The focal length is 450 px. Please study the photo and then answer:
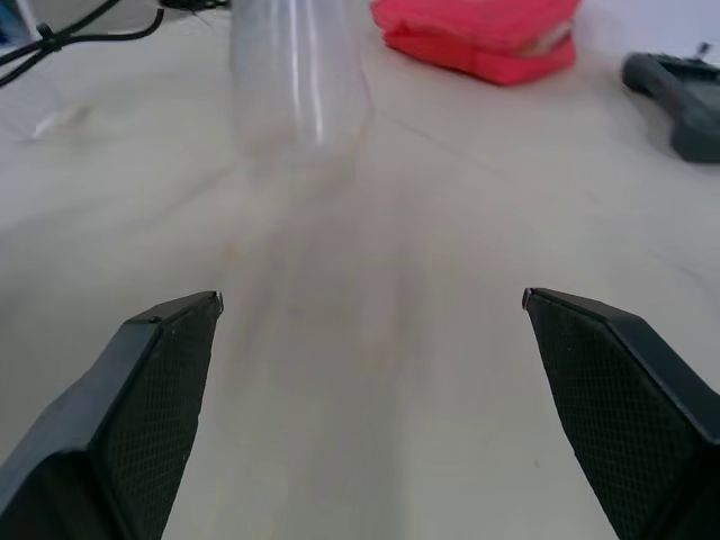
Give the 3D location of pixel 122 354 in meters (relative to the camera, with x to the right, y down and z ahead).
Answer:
(-0.035, 0.013, 0.067)

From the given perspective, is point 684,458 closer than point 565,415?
Yes

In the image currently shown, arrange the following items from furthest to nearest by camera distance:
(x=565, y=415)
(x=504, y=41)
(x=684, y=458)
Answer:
(x=504, y=41), (x=565, y=415), (x=684, y=458)

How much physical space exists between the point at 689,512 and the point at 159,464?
2.93 inches

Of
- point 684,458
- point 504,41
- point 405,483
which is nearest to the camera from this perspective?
point 684,458

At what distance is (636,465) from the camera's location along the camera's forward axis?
0.212ft

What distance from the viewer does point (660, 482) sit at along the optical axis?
0.197 feet

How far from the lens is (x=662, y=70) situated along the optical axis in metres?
0.51

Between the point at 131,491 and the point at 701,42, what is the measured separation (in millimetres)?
795

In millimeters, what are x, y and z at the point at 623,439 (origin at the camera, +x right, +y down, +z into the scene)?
(42, 26, 67)

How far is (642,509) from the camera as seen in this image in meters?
0.06

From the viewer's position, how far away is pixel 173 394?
74 mm

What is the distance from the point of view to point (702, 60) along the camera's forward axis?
22.34 inches

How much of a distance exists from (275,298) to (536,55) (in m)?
0.47

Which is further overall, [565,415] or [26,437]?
[565,415]

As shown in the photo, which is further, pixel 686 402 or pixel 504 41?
pixel 504 41

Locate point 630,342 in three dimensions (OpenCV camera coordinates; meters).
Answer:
(0.044, 0.011, 0.068)

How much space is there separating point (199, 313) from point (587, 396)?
7.5 cm

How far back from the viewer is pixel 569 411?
0.08m

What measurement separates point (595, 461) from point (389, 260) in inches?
8.72

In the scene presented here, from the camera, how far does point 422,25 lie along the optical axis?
22.03 inches

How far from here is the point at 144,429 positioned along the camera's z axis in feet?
0.21

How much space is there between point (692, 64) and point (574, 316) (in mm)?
631
